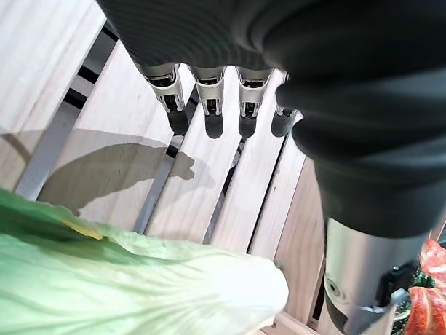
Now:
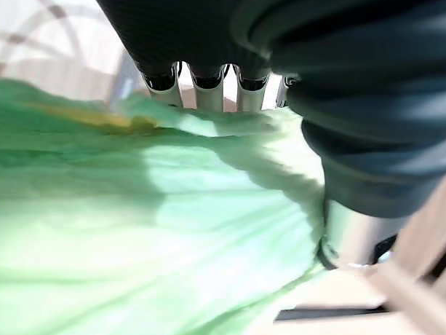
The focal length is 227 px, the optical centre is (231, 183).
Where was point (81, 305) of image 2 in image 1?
out of view
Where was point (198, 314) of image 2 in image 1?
out of view
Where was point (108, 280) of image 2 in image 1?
out of view
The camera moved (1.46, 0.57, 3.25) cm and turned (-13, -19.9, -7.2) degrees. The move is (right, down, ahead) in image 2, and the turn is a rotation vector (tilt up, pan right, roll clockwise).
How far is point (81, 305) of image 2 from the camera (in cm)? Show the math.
Match in image 1: out of view, so can't triangulate
Estimated depth ≈ 8.2 cm
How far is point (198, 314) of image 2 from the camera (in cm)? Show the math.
Match in image 1: out of view, so can't triangulate
Estimated depth ≈ 9.2 cm
